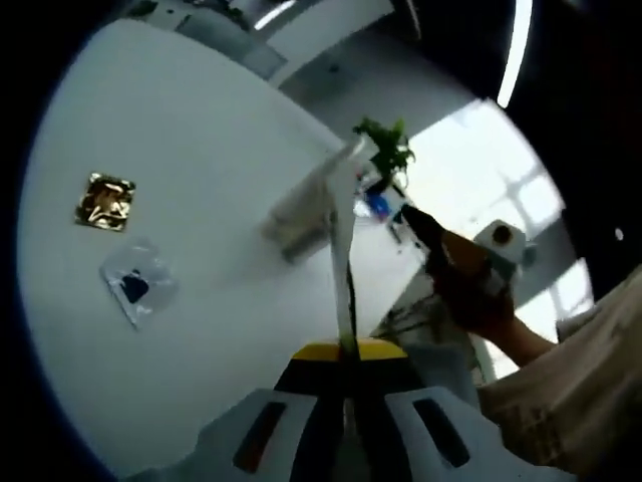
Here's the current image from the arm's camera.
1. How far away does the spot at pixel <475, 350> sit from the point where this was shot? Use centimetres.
189.4 cm
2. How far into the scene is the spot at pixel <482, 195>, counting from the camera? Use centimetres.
194.3 cm
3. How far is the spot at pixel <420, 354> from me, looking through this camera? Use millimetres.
271 mm
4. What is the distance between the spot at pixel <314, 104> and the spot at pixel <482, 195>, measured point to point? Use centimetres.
246.8 cm
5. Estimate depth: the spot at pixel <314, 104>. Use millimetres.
2500 mm
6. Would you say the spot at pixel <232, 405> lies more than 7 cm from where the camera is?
yep
